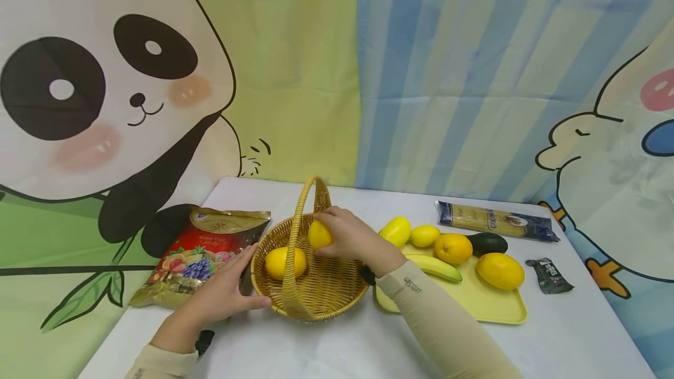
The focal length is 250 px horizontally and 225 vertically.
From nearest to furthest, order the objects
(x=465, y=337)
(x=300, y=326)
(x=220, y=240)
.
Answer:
(x=465, y=337) < (x=300, y=326) < (x=220, y=240)

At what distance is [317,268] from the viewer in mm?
571

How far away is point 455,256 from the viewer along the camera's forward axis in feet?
1.750

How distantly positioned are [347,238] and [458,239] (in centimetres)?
29.6

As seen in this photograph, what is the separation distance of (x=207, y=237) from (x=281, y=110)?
1.232ft

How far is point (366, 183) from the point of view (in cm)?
74.0

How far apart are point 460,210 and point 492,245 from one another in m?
0.141

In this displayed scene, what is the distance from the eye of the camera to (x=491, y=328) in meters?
0.483

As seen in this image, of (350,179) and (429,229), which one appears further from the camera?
(350,179)

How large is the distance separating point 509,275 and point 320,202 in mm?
433

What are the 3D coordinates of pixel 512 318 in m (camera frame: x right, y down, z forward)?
(0.343, 0.283, 0.490)

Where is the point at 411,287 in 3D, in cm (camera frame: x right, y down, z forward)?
(10.6, 16.0, 36.4)

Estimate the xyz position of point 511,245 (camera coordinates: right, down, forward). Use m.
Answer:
(0.433, 0.155, 0.621)

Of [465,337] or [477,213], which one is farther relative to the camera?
[477,213]

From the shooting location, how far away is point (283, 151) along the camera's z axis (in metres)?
0.692

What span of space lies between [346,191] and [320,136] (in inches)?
9.15

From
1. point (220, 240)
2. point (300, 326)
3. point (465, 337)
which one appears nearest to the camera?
point (465, 337)

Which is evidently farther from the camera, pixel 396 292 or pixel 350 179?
pixel 350 179

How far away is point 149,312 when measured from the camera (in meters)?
0.490

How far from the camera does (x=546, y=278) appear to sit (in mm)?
556

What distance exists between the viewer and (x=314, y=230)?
1.641 ft

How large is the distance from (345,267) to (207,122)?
0.525 meters

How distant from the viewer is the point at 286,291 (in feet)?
1.057
